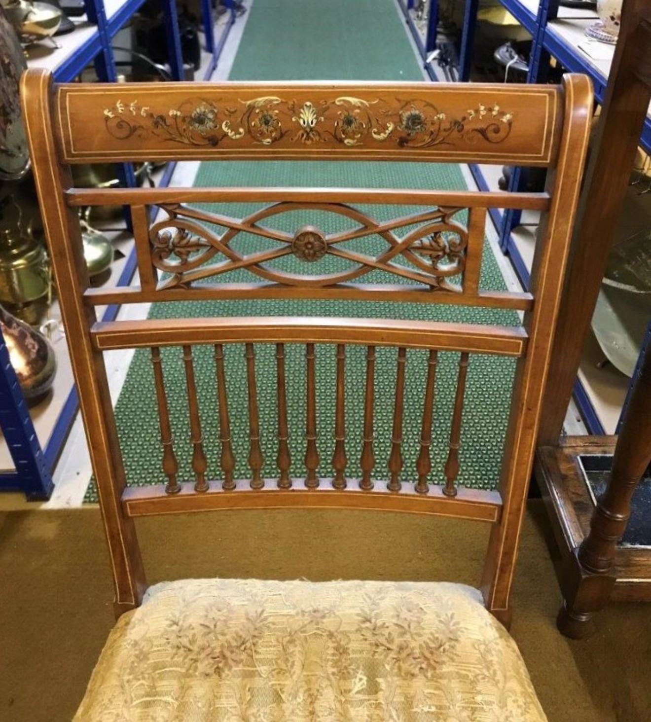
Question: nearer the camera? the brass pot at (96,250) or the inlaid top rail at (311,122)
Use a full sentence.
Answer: Comparing how far the brass pot at (96,250) and the inlaid top rail at (311,122) are from the camera, the nearer is the inlaid top rail.

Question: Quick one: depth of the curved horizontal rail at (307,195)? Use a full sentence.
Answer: The distance between the camera and the curved horizontal rail at (307,195) comes out to 35.6 in.

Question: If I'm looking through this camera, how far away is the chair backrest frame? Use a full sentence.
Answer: The chair backrest frame is at a depth of 34.4 in.

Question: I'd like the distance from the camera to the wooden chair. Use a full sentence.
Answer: The wooden chair is at a depth of 36.7 in.

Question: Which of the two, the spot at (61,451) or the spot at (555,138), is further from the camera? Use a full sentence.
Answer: Ranking the spot at (61,451) and the spot at (555,138) by depth, the farther comes out as the spot at (61,451).

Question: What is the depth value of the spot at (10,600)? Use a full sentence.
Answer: As far as I can tell, the spot at (10,600) is 59.4 in from the camera.

